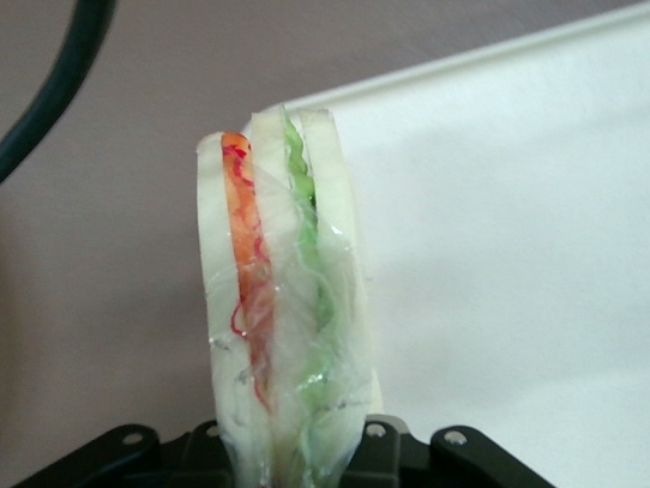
the sandwich located at <283, 311> vs the tray located at <533, 263>, which is further away
Answer: the tray
Who is nearer to the camera, the surface at <477, 209> or the surface at <306, 446>?
Answer: the surface at <306, 446>
How far would I have to move to get from the tray located at <533, 263> to the sandwich located at <283, 311> in a straight line?
Answer: 17.6cm
how far away is the surface at <371, 107> from the camera in this shot
Answer: 24.0cm
The surface at <552, 44> or the surface at <175, 363>, farther from camera?
Answer: the surface at <175, 363>
Say the depth of the surface at <264, 303>.
Answer: 11.0cm
